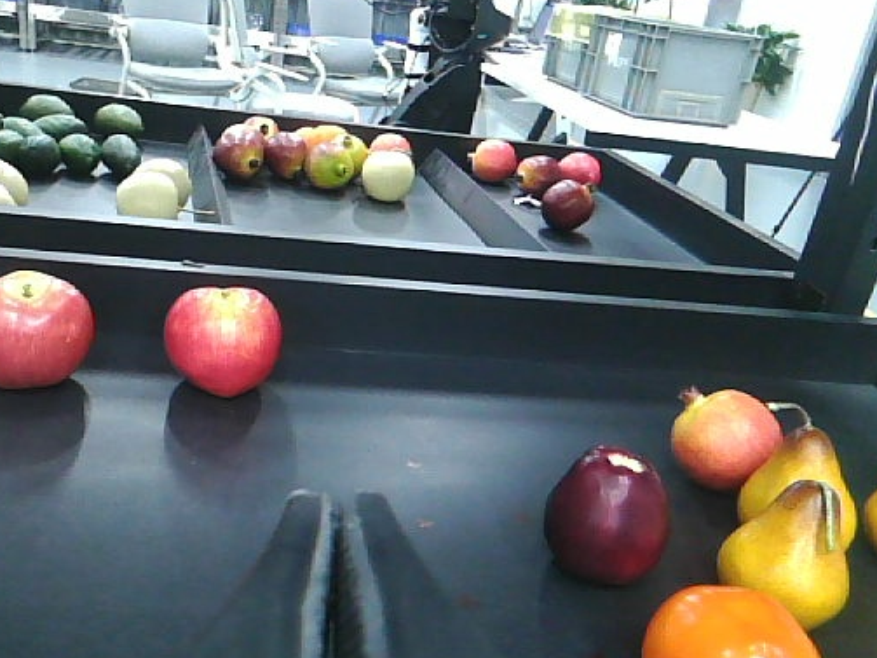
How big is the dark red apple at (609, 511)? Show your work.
True size ~ 8.4 cm
Opposite edges: (587, 578), (629, 452)
Apparent size = sqrt((629 - 587)**2 + (578 - 452)**2) = 133 px
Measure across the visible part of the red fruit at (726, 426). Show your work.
True size ~ 7.7 cm
Opposite edges: (724, 490), (728, 390)
Apparent size = sqrt((728 - 724)**2 + (490 - 390)**2) = 100 px
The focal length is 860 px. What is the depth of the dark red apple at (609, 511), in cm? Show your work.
Depth = focal length * true size / apparent size = 860 * 8.4 / 133 = 54.3 cm
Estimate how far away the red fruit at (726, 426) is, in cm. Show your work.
Depth = focal length * true size / apparent size = 860 * 7.7 / 100 = 66.2 cm
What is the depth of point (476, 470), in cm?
67.9
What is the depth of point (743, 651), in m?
0.435
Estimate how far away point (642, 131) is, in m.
2.076
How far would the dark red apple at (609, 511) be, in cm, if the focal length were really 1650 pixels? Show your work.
Depth = focal length * true size / apparent size = 1650 * 8.4 / 133 = 104.2 cm
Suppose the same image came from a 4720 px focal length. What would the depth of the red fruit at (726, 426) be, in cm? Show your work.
Depth = focal length * true size / apparent size = 4720 * 7.7 / 100 = 363.4 cm
